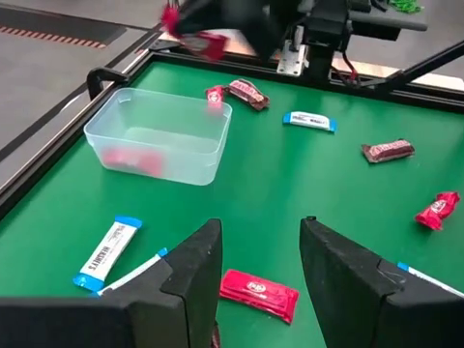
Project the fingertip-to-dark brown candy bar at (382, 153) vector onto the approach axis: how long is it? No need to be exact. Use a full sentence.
To be level with the dark brown candy bar at (382, 153), the gripper must still advance 38 centimeters.
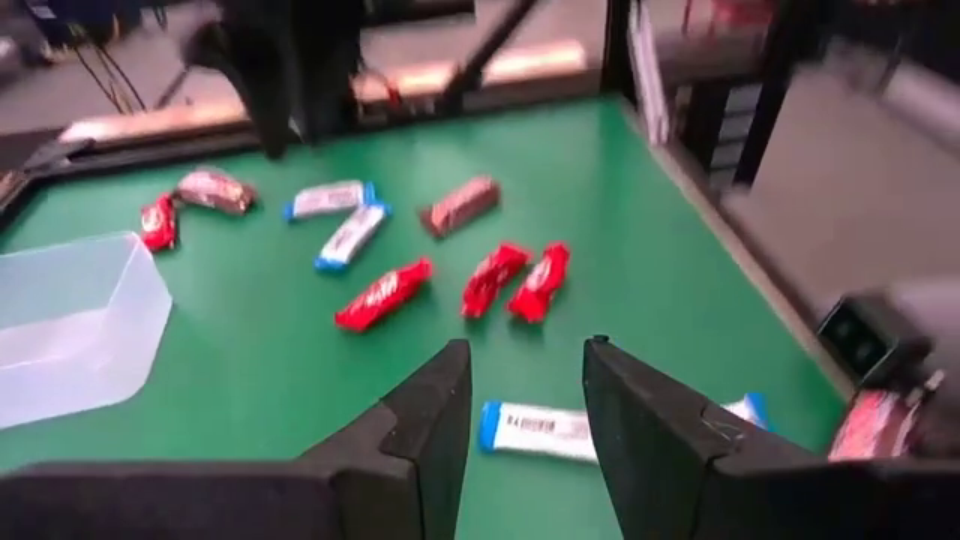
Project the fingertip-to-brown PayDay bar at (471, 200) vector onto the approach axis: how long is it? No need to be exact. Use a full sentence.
To be level with the brown PayDay bar at (471, 200), the gripper must still advance 36 centimeters.
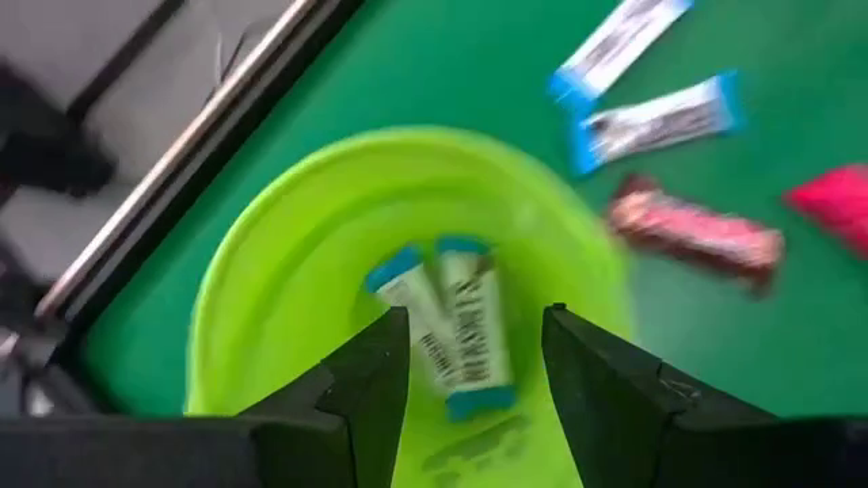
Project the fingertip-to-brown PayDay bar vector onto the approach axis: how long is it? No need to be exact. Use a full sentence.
To be level with the brown PayDay bar, the gripper must still advance 11 centimeters.
